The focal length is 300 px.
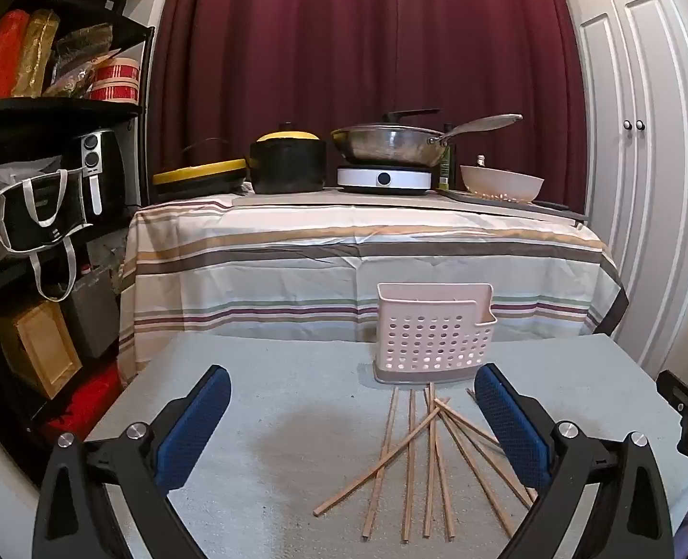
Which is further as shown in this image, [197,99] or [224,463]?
[197,99]

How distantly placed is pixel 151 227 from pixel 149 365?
1.274 ft

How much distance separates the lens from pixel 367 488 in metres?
0.264

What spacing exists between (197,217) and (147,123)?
0.663 meters

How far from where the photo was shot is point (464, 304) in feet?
1.261

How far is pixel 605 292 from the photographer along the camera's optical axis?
0.540 metres

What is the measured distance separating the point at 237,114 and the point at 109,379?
1.016 metres

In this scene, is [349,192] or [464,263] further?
[349,192]

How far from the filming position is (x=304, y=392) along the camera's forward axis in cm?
41.7

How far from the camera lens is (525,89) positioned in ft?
2.725

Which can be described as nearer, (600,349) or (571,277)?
(600,349)

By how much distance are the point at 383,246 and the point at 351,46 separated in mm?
856

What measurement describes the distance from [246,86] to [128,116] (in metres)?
0.460

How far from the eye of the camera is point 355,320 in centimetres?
64.4

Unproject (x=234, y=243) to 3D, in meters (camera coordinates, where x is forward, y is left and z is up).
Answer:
(0.607, 0.237, 0.078)

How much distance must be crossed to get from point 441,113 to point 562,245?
0.674 meters

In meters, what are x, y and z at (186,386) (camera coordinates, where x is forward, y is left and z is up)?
(0.410, 0.258, -0.171)

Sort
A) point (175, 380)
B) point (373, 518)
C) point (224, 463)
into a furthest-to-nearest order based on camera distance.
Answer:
point (175, 380) → point (224, 463) → point (373, 518)

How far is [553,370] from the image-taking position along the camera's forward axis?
1.388ft

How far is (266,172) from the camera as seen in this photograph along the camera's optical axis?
2.357ft

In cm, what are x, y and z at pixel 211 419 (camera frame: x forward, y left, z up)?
(9.4, 5.0, -5.2)

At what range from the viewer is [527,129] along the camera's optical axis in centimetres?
89.9

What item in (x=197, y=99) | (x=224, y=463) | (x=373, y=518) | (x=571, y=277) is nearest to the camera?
(x=373, y=518)
